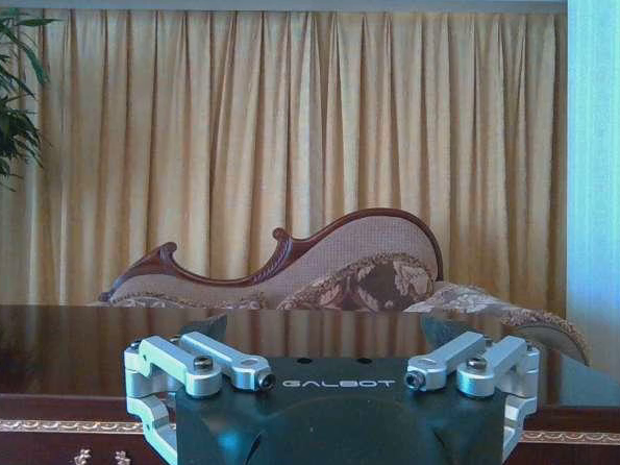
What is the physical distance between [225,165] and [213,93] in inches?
18.06

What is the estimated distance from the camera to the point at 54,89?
2531mm

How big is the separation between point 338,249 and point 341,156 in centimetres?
82.2

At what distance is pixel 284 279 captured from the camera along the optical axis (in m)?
2.00

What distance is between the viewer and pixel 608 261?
6.138 feet

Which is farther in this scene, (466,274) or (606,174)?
(466,274)

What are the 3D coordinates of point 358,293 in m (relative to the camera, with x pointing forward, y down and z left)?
(1.751, 0.260, -0.209)

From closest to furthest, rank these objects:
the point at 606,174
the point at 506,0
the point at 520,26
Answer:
the point at 606,174 < the point at 506,0 < the point at 520,26

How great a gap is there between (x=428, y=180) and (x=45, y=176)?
243.1cm

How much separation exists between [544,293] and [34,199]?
326.7 centimetres

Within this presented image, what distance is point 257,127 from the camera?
8.424 feet

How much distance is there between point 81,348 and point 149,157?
2.19 metres

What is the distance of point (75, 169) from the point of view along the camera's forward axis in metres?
2.54

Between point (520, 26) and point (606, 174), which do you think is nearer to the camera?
point (606, 174)

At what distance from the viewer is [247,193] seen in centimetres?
255.6

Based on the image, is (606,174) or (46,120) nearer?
(606,174)

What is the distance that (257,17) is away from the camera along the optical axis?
255.4 centimetres

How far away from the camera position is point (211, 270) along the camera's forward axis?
2573 mm

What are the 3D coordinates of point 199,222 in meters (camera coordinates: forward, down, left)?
(2.540, -0.063, 0.690)

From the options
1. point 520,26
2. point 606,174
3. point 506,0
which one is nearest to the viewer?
point 606,174

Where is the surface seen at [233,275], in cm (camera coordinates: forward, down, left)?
(256.9, 27.2, 47.9)

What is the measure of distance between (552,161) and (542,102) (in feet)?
1.24

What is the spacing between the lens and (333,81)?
2.58m
